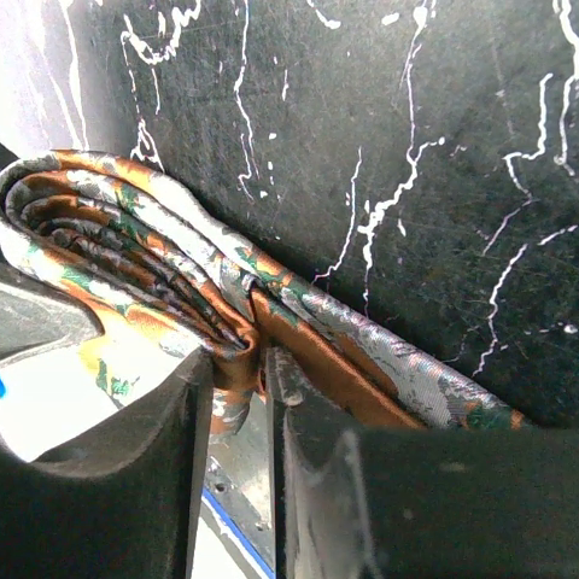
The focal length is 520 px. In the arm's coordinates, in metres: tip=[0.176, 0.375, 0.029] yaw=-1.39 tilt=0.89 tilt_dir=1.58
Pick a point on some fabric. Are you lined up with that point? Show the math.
Fabric: at (105, 229)
Going straight down, the gripper lands at: (237, 356)
Error right in the image ≈ -0.059 m
Error up in the image ≈ 0.015 m
Image right, in the arm's axes = (cos(yaw), sin(yaw)) = (cos(-1.39), sin(-1.39)) = (0.180, -0.984)
Image up, in the arm's axes = (-sin(yaw), cos(yaw)) = (0.984, 0.180)
Move = error right × image right + error up × image up = -0.059 × (0.180, -0.984) + 0.015 × (0.984, 0.180) = (0.004, 0.061) m
New position = tip + move = (0.176, 0.375) + (0.004, 0.061) = (0.180, 0.436) m
Length of the move = √(0.004² + 0.061²) = 0.061 m
Lined up (within 0.02 m)? 0.061 ≥ 0.02, so no
